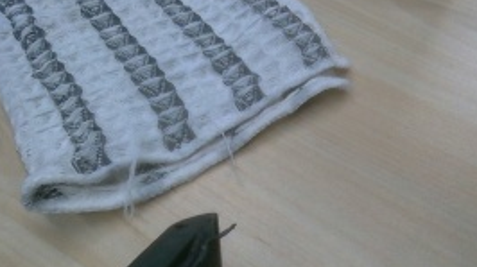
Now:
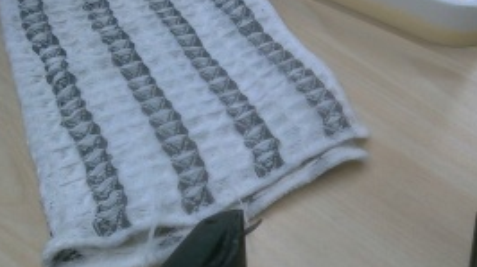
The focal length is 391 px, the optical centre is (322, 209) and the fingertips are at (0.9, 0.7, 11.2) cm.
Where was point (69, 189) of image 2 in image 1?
[45, 134]
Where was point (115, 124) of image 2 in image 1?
[89, 72]
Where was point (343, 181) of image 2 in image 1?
[325, 111]
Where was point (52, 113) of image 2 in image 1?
[23, 67]
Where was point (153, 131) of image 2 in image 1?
[128, 76]
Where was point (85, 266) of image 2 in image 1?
[66, 203]
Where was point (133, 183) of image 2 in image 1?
[111, 125]
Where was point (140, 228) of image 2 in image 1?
[121, 164]
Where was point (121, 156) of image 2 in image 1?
[97, 101]
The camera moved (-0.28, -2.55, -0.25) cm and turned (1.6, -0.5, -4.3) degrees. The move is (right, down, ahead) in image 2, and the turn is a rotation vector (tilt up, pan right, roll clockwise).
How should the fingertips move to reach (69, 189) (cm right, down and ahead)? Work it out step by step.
In image 1: (45, 134)
Lens distortion: small
Without the rotation = (45, 134) rotated by (-1.6, 0.5, 4.3) degrees = (58, 126)
Disparity in y = 126 - 189 = -63 px
Pixels from centre = 126 - 209 = -83 px
Depth = (focal length × move down - pixels from centre × move ahead) / disparity = (391 × (-2.55) - (-83) × (-0.25)) / (-63) = (-997.05 - 20.75) / (-63) = -1017.8 / (-63) = 16.2 cm
Right of the camera = (x - centre x) × depth / focal length = (69 - 322) × 16.2 / 391 = -10.5 cm
Down from the camera = (y - centre y) × depth / focal length = (189 - 209) × 16.2 / 391 = -0.8 cm
Offset = (right, down, depth) - fingertips = (-10.5, -0.8, 16.2) - (0.9, 0.7, 11.2) = (-11.4, -1.5, 5.0) cm
Between the fingers? no
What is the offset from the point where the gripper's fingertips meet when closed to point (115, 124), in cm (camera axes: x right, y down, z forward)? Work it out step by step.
In image 1: (89, 72)
Lens distortion: small
Without the rotation = (89, 72) rotated by (-1.6, 0.5, 4.3) degrees = (106, 68)
Disparity in y = 68 - 124 = -56 px
Pixels from centre = 68 - 209 = -141 px
Depth = (focal length × move down - pixels from centre × move ahead) / disparity = (391 × (-2.55) - (-141) × (-0.25)) / (-56) = (-997.05 - 35.25) / (-56) = -1032.3 / (-56) = 18.4 cm
Right of the camera = (x - centre x) × depth / focal length = (115 - 322) × 18.4 / 391 = -9.7 cm
Down from the camera = (y - centre y) × depth / focal length = (124 - 209) × 18.4 / 391 = -4.0 cm
Offset = (right, down, depth) - fingertips = (-9.7, -4.0, 18.4) - (0.9, 0.7, 11.2) = (-10.6, -4.7, 7.2) cm
Between the fingers? no
